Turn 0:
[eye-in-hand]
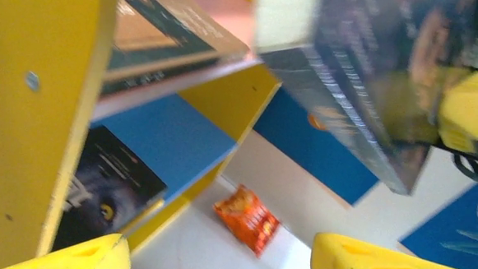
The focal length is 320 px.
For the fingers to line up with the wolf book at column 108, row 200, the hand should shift 13.8cm left.
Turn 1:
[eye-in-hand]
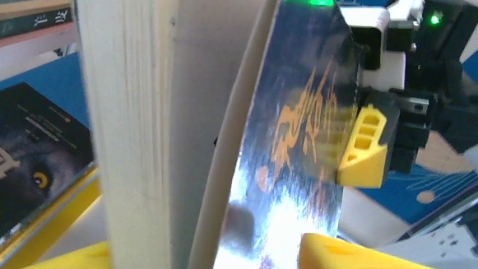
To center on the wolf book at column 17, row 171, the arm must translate left.
